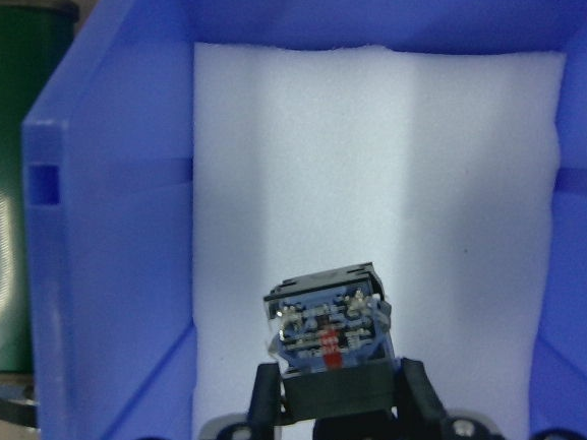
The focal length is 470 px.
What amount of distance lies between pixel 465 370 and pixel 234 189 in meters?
0.144

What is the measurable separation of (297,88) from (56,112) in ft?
0.395

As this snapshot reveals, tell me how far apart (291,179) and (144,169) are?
76 millimetres

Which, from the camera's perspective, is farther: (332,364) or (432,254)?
(432,254)

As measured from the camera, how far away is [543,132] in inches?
8.48

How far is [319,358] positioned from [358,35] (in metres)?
0.143

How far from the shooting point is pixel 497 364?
0.231 meters

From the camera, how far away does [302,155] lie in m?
0.224

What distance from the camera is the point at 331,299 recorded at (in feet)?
0.493

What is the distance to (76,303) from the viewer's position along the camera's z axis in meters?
0.129

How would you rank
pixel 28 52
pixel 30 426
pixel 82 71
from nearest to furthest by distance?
pixel 82 71 → pixel 28 52 → pixel 30 426

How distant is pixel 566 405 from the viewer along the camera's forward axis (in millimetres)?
205

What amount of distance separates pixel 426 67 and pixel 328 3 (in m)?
0.055

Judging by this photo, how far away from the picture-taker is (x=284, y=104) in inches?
8.70

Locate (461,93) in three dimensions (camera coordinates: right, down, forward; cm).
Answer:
(7.7, -5.8, 21.6)

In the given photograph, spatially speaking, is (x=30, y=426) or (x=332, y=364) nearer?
(x=332, y=364)

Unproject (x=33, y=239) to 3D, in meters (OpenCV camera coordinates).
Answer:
(-0.067, 0.005, 0.124)

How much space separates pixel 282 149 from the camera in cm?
22.4

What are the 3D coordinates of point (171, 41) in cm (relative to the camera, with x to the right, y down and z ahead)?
(-4.9, -7.1, 19.0)

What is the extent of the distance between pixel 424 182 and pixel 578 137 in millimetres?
67

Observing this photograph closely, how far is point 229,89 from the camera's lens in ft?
0.724

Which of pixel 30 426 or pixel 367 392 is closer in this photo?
pixel 367 392

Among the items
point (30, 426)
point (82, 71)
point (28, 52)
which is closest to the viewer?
point (82, 71)
